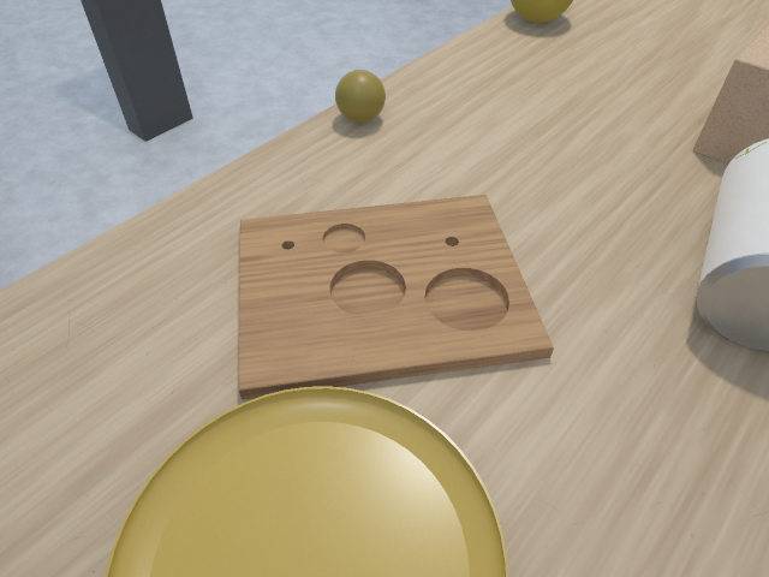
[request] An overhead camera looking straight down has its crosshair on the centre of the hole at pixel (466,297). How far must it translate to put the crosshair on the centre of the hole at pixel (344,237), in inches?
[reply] 3 in
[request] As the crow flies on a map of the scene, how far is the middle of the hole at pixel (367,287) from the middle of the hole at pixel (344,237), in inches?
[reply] 2 in
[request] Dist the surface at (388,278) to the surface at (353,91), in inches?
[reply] 7 in
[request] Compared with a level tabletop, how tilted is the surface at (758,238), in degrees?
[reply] 34 degrees
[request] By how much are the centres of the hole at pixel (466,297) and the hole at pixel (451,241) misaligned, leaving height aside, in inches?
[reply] 2 in
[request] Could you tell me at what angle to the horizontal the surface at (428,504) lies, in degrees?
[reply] 0 degrees
